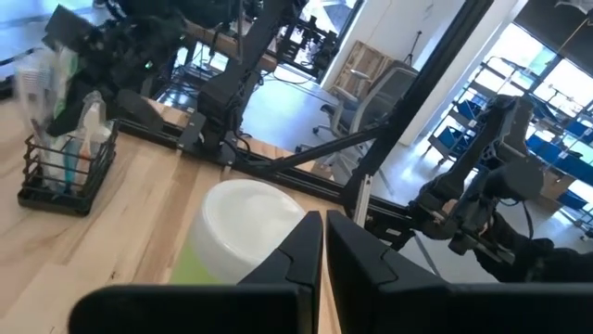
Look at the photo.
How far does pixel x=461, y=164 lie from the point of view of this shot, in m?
Looks like 0.734 metres.
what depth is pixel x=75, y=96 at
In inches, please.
About 13.6 inches from the camera.
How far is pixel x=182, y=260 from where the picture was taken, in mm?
Pixel x=182, y=260 sits about 260 millimetres away.
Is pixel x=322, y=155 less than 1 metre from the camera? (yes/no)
Yes
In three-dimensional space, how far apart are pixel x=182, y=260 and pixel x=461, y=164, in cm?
approx 69.8 centimetres
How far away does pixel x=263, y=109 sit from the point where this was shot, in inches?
Pixel x=263, y=109 sits about 130.9 inches away.
